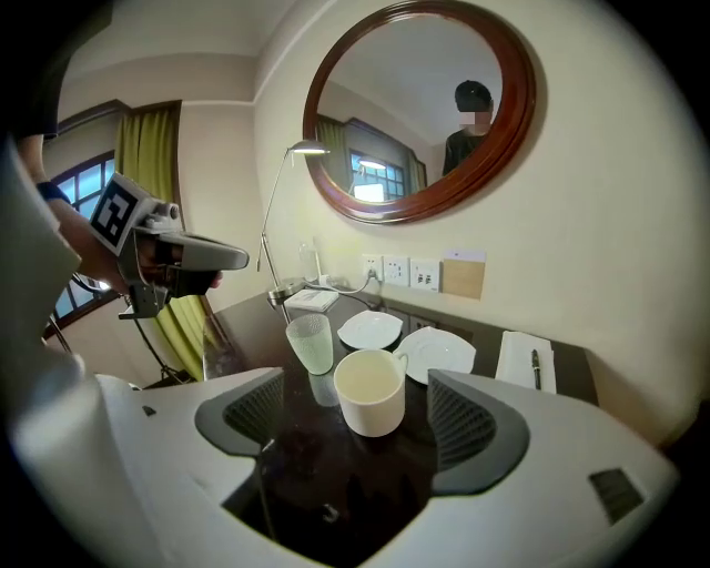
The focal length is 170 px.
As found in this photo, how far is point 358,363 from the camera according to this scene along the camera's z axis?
7.61 inches

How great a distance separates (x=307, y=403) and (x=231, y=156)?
1.572 metres

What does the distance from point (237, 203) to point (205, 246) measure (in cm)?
129.3

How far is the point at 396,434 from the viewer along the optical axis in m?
0.177

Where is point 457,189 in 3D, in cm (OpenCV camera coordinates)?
(21.6, -21.1, 29.7)

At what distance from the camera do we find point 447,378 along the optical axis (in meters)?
0.064

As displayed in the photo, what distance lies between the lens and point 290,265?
109.4 cm

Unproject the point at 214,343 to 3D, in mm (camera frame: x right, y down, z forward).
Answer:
(-432, 171, 403)

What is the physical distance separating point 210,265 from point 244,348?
1.127 ft

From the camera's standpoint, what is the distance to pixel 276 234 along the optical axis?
1.103m

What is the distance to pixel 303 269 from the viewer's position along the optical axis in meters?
0.825

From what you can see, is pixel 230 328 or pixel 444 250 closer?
pixel 444 250

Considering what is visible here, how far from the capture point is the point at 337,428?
7.61 inches

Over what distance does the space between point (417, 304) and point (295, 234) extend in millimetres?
764

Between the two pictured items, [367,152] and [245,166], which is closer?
[367,152]

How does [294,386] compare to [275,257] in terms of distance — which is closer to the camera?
[294,386]

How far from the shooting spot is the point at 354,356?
19.5 centimetres

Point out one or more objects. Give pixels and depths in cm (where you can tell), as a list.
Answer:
- cup (369, 392): 18.5 cm
- round mirror (422, 104)
